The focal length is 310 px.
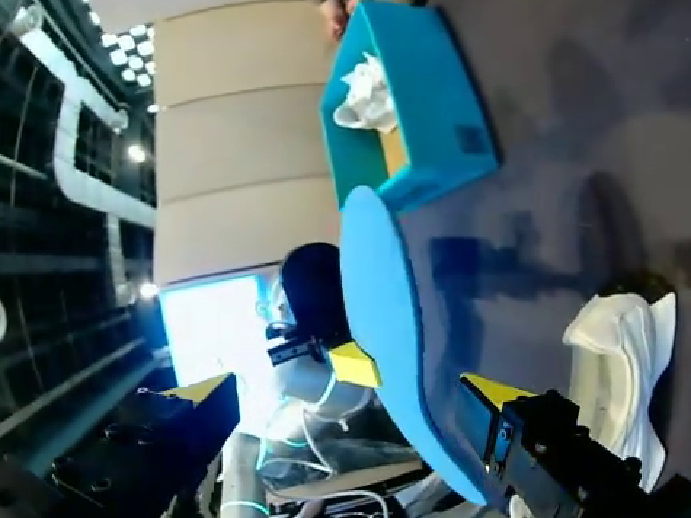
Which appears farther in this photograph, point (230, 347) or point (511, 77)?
point (230, 347)

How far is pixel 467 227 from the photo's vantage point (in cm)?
47.1

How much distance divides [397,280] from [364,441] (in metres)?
2.556

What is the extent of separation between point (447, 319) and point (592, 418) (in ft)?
1.270

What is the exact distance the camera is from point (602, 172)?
8.46 inches

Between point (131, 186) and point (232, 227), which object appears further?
point (131, 186)

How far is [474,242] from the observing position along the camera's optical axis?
456 millimetres

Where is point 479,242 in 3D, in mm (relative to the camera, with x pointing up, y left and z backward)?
(27, -208, -446)

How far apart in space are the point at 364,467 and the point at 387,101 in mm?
2765

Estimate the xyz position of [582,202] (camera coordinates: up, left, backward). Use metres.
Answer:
(0.062, -0.251, -0.250)

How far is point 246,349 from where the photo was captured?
1736 mm

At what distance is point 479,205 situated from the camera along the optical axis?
430mm

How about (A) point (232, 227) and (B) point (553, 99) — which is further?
(A) point (232, 227)

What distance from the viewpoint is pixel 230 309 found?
175.5 centimetres

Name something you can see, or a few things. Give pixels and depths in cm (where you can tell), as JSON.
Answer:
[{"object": "insole", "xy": [384, 304], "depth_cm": 16.9}, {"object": "sneaker", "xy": [620, 363]}]

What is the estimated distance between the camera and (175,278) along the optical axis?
1739 mm

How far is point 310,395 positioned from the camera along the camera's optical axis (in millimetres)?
407

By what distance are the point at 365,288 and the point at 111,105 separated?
6.808 m
